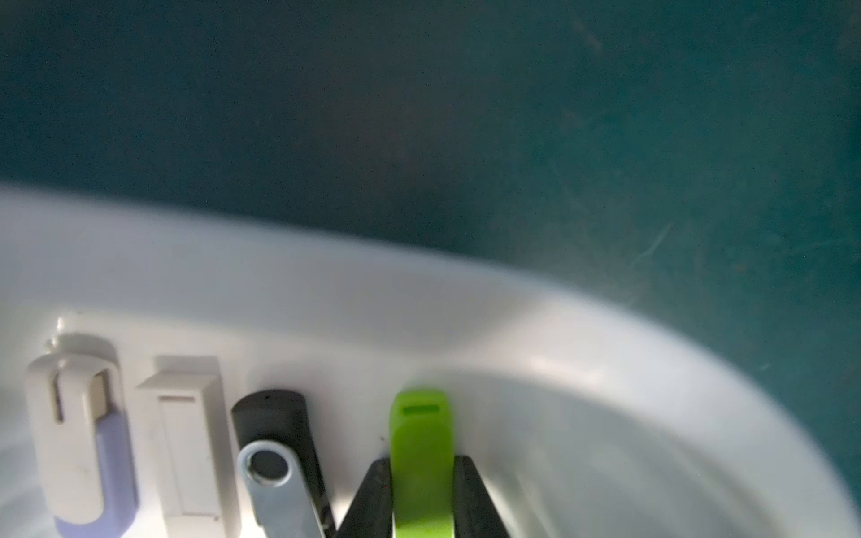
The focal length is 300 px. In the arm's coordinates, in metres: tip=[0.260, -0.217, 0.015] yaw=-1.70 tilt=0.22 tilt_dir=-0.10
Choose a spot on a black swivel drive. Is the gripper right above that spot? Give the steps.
Black swivel drive: at (275, 448)
Where the gripper would land: (426, 452)
Gap right in the image ≈ -0.043 m
Gap up in the image ≈ 0.007 m
Image right, in the arm's axes = (cos(yaw), sin(yaw)) = (cos(-1.70), sin(-1.70)) = (-0.129, -0.992)
Image up, in the arm's axes = (-sin(yaw), cos(yaw)) = (0.992, -0.129)
Move = gap right × image right + gap up × image up = -0.043 × (-0.129, -0.992) + 0.007 × (0.992, -0.129) = (0.012, 0.042) m
Target = tip + move = (0.260, -0.217) + (0.012, 0.042) = (0.272, -0.175) m
Distance to move = √(0.012² + 0.042²) = 0.044 m
Lined up (within 0.02 m)? 0.044 ≥ 0.02, so no
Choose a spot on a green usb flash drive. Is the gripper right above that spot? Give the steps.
Green usb flash drive: at (421, 442)
Where the gripper would land: (426, 452)
Gap right in the image ≈ -0.001 m
Gap up in the image ≈ 0.013 m
Image right, in the arm's axes = (cos(yaw), sin(yaw)) = (cos(-1.70), sin(-1.70)) = (-0.129, -0.992)
Image up, in the arm's axes = (-sin(yaw), cos(yaw)) = (0.992, -0.129)
Move = gap right × image right + gap up × image up = -0.001 × (-0.129, -0.992) + 0.013 × (0.992, -0.129) = (0.013, -0.001) m
Target = tip + move = (0.260, -0.217) + (0.013, -0.001) = (0.273, -0.218) m
Distance to move = √(0.013² + (-0.001)²) = 0.013 m
Lined up (within 0.02 m)? 0.013 < 0.02, so yes
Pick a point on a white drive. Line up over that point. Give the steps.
White drive: at (186, 438)
Where the gripper would land: (426, 452)
Gap right in the image ≈ -0.072 m
Gap up in the image ≈ 0.009 m
Image right, in the arm's axes = (cos(yaw), sin(yaw)) = (cos(-1.70), sin(-1.70)) = (-0.129, -0.992)
Image up, in the arm's axes = (-sin(yaw), cos(yaw)) = (0.992, -0.129)
Move = gap right × image right + gap up × image up = -0.072 × (-0.129, -0.992) + 0.009 × (0.992, -0.129) = (0.018, 0.070) m
Target = tip + move = (0.260, -0.217) + (0.018, 0.070) = (0.278, -0.147) m
Distance to move = √(0.018² + 0.070²) = 0.072 m
Lined up already (within 0.02 m)? 0.072 ≥ 0.02, so no
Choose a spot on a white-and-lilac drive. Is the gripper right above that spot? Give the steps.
White-and-lilac drive: at (80, 438)
Where the gripper would land: (426, 452)
Gap right in the image ≈ -0.104 m
Gap up in the image ≈ 0.009 m
Image right, in the arm's axes = (cos(yaw), sin(yaw)) = (cos(-1.70), sin(-1.70)) = (-0.129, -0.992)
Image up, in the arm's axes = (-sin(yaw), cos(yaw)) = (0.992, -0.129)
Move = gap right × image right + gap up × image up = -0.104 × (-0.129, -0.992) + 0.009 × (0.992, -0.129) = (0.022, 0.102) m
Target = tip + move = (0.260, -0.217) + (0.022, 0.102) = (0.282, -0.115) m
Distance to move = √(0.022² + 0.102²) = 0.104 m
Lined up (within 0.02 m)? 0.104 ≥ 0.02, so no
